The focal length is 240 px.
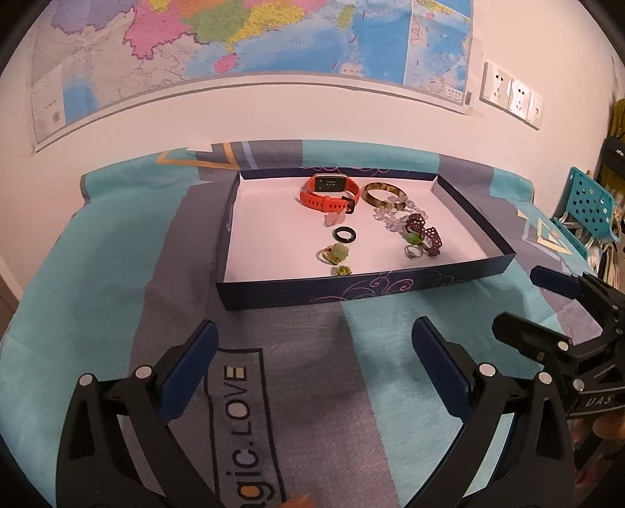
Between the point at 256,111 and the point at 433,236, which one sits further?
the point at 256,111

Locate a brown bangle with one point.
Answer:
(385, 194)

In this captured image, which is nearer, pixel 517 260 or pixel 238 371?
pixel 238 371

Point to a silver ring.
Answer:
[413,253]

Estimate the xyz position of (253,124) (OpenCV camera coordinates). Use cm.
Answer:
(-9.4, -19.8, 32.5)

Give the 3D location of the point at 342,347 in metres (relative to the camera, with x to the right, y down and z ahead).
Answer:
(0.019, 0.066, 0.156)

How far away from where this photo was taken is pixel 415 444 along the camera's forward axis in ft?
0.336

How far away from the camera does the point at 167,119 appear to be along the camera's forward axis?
28.8 cm

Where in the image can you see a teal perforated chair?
(586, 203)

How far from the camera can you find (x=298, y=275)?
20.0cm

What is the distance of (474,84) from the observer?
0.293 metres

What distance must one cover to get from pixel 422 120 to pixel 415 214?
22.5 cm

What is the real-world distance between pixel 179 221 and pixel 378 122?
33.4cm

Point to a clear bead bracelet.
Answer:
[395,217]

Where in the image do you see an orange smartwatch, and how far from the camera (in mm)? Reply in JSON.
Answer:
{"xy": [330, 190], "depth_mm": 306}

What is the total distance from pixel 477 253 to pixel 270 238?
0.792ft

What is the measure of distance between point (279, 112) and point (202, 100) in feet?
0.409

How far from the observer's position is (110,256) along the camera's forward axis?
0.646 ft

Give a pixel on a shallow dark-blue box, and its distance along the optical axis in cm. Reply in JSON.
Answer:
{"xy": [352, 291], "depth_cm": 17.7}

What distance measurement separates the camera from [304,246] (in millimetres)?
227

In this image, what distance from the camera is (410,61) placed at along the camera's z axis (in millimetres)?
274

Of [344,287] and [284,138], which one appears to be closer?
[344,287]

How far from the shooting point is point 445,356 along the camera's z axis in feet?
0.248
